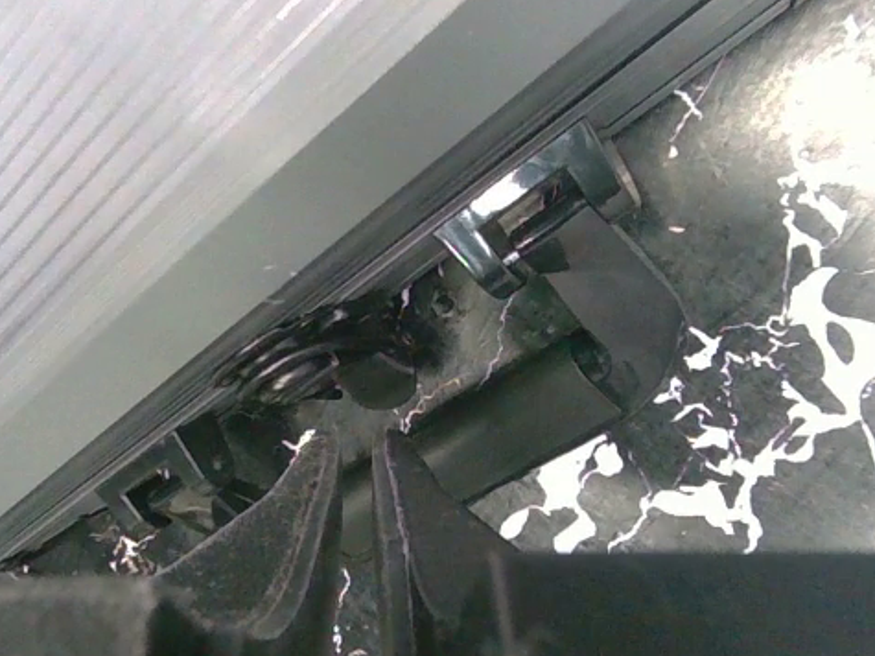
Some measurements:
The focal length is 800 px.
the black handle at column 505, row 419 left-right relation to gripper: Right.
the metal latch at column 527, row 216 left-right relation to gripper: Right.
the black handle at column 505, row 419 distance along gripper axis: 28 mm.
gripper advance to level with the metal latch at column 527, row 216: 37 mm.
